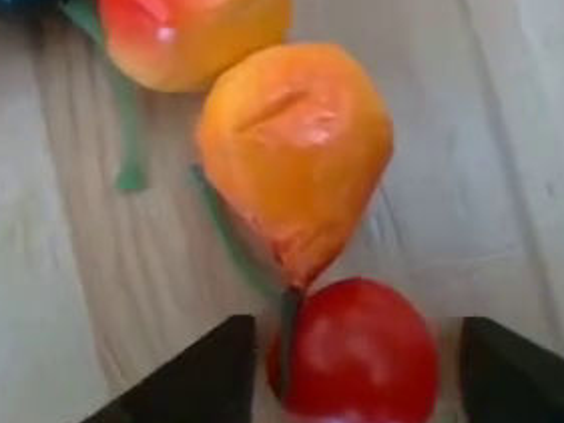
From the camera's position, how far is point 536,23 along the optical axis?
11.7 cm

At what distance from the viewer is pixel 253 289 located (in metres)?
0.112

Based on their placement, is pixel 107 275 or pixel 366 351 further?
pixel 107 275

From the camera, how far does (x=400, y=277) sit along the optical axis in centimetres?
11.2

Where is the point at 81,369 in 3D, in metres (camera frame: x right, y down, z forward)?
(-0.034, 0.027, 0.110)

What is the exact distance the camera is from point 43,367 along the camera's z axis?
0.362ft

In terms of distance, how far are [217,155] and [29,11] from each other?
43 millimetres

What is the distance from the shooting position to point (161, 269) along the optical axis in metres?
0.112

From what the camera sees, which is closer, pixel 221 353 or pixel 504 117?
pixel 221 353

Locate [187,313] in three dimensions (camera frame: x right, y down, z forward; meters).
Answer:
(-0.016, 0.017, 0.111)

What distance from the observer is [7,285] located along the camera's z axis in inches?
4.40

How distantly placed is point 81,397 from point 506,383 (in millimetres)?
69

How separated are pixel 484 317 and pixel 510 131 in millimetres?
34

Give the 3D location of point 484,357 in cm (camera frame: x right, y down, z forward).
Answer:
(2.9, 2.1, 9.2)

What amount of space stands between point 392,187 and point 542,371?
43 millimetres

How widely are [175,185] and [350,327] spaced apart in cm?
4.1

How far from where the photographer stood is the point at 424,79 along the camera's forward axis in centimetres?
11.6

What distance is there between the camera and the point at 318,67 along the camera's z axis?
0.090 meters

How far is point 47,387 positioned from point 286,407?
1.67 inches

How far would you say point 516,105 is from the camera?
0.116m

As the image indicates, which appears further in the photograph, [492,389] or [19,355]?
[19,355]
